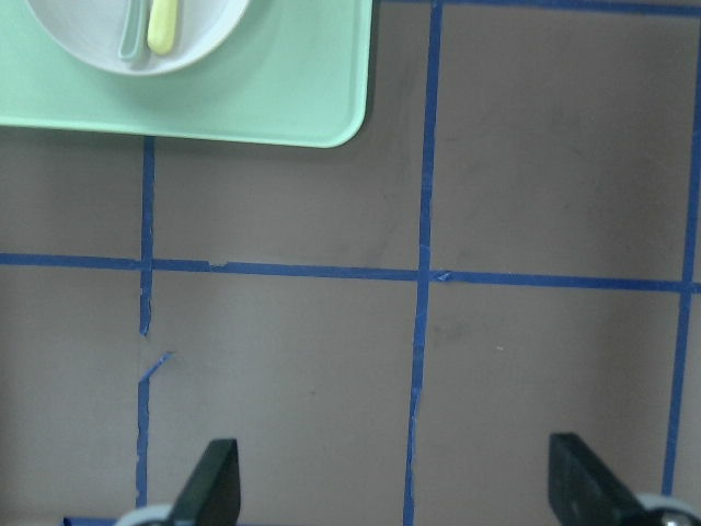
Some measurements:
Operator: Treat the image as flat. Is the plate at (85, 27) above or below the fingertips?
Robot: Above.
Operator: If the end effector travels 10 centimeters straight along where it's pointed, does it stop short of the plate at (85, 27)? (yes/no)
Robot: Yes.
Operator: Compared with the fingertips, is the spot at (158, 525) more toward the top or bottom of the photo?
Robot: Bottom.
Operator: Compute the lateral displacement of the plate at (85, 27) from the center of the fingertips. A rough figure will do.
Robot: Left 9 inches.
